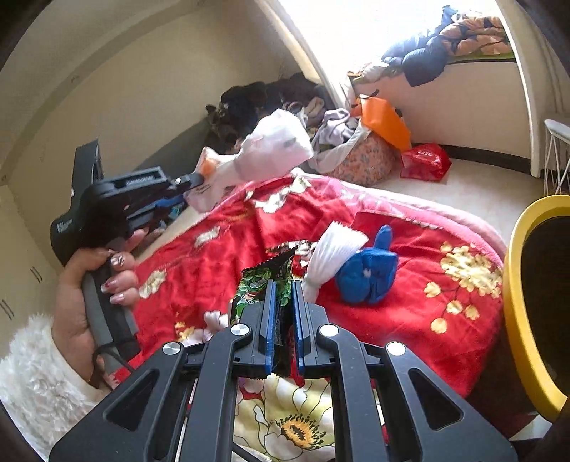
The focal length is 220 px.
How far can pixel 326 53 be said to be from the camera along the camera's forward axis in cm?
132.2

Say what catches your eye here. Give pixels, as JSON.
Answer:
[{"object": "green snack wrapper", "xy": [265, 281]}]

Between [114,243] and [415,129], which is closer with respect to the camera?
[114,243]

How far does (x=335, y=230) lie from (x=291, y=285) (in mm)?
112

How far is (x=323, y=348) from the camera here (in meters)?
0.068

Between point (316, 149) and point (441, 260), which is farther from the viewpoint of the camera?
point (316, 149)

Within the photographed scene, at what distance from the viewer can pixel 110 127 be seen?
67.28 inches

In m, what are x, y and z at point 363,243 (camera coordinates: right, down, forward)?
(0.083, 0.013, 0.224)

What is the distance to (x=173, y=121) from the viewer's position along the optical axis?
197.0 centimetres

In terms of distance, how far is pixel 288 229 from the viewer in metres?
0.387

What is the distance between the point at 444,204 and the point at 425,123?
66.9 centimetres

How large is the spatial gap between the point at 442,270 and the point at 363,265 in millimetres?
94

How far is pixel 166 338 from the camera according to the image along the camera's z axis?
1.051 ft

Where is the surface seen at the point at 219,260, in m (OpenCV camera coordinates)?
(-0.139, 0.063, 0.449)

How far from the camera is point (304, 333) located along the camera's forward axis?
0.073 metres

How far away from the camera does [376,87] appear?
128.9 cm

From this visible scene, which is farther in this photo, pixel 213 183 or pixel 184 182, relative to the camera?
pixel 213 183

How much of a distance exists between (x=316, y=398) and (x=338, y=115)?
5.145 feet
